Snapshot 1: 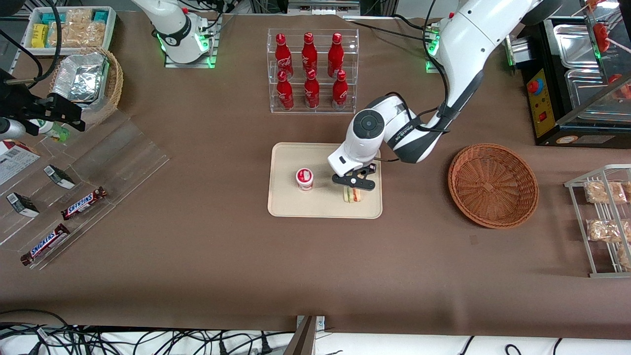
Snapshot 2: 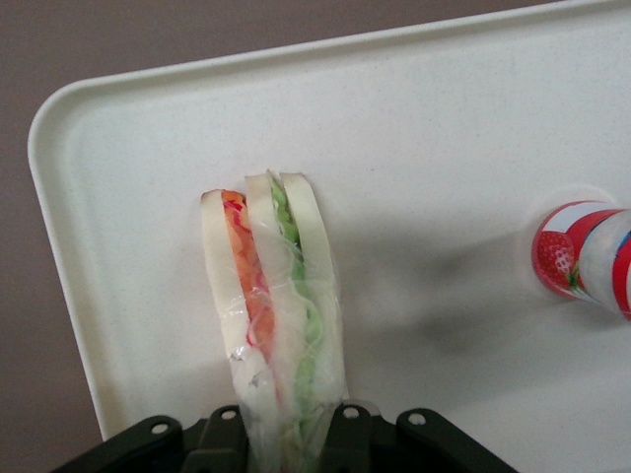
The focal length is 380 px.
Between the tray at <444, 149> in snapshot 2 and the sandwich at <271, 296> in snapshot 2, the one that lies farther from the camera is the tray.
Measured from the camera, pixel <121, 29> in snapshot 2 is 17.9 cm away.
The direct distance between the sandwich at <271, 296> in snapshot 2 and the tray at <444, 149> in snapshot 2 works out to 11.7 cm.
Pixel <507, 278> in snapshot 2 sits 19.8 cm from the camera.
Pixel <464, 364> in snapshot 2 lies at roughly 20.4 cm from the camera.
